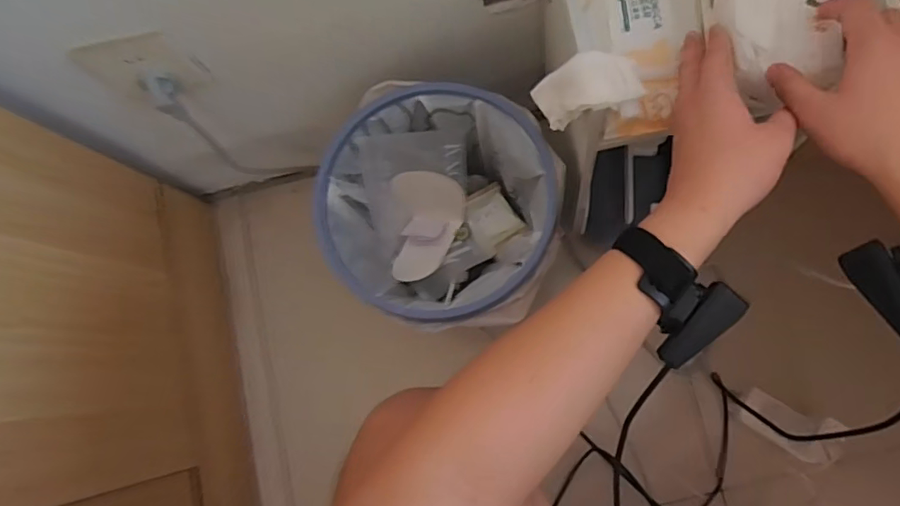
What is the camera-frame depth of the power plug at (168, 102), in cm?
58.5
